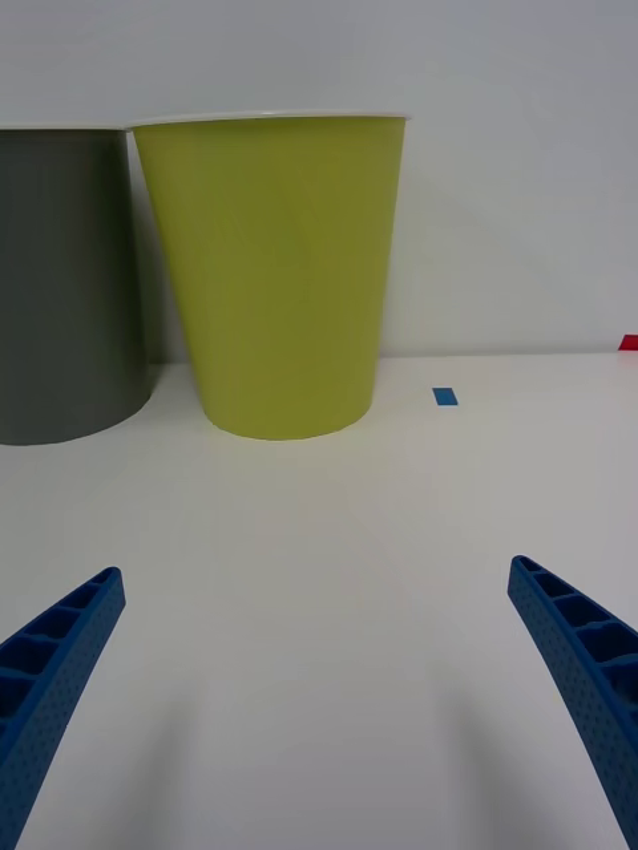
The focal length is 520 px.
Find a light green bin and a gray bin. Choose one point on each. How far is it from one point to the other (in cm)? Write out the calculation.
Light green bin: pixel (277, 272), depth ≈ 35.3 cm
Gray bin: pixel (60, 286), depth ≈ 37.7 cm
Gap in the image plane ≈ 16.0 cm
Depth gap = 37.7 − 35.3 = 2.4 cm
Total distance = √(gap in the image plane² + depth gap²) = √(16.0² + 2.4²) = 16.2 cm
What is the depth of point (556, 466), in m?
0.38
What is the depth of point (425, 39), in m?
0.44
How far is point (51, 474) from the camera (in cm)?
39.0
